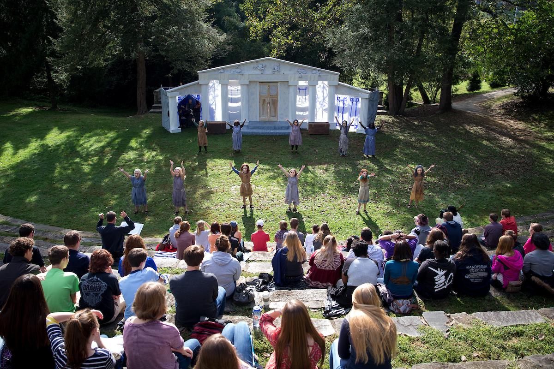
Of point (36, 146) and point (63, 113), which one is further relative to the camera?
point (63, 113)

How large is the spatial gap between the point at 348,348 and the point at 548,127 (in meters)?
24.0

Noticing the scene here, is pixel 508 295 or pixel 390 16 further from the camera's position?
pixel 390 16

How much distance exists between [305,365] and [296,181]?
10.0 m

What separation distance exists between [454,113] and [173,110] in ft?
54.9

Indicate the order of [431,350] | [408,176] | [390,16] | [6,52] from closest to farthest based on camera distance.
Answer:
[431,350]
[408,176]
[390,16]
[6,52]

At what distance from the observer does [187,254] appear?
17.9 feet

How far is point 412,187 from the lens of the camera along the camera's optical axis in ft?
53.0

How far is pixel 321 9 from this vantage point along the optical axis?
28562 mm

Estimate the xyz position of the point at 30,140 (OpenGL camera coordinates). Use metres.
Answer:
(-12.00, 2.12, -20.92)

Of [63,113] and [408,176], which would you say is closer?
[408,176]

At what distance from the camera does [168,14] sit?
24828mm

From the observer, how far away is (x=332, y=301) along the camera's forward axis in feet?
22.1

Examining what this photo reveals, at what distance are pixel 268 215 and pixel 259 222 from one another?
364cm

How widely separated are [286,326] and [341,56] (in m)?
23.8

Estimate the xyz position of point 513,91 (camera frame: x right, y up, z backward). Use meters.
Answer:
(17.13, 6.78, -31.20)

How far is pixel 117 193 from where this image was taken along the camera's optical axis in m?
15.7

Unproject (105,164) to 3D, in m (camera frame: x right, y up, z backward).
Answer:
(-7.38, 0.86, -18.52)

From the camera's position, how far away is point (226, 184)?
16.5 meters

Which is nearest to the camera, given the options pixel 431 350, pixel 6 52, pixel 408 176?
pixel 431 350

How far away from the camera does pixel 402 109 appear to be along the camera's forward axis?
2705cm

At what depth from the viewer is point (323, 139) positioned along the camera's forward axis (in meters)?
21.9

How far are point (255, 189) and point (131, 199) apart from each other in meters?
4.41
